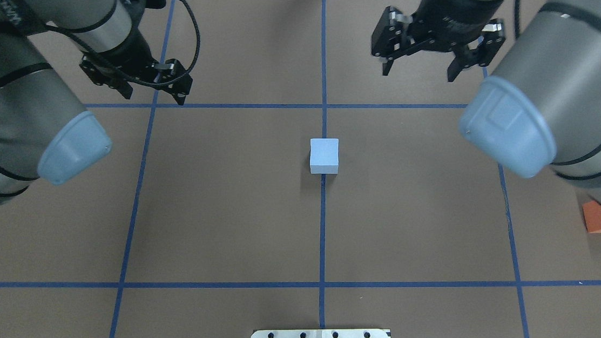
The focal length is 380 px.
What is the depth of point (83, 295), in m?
0.738
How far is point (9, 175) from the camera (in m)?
0.383
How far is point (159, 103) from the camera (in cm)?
89.5
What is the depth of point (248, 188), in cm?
82.3
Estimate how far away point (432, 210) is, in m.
0.816
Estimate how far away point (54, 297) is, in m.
0.738
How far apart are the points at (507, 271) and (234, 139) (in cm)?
64.8
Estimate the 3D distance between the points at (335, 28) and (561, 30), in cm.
77.7
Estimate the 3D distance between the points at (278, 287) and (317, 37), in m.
0.610
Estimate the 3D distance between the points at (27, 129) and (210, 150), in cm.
49.2
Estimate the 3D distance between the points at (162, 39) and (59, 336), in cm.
68.5
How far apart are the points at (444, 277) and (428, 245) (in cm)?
6.9
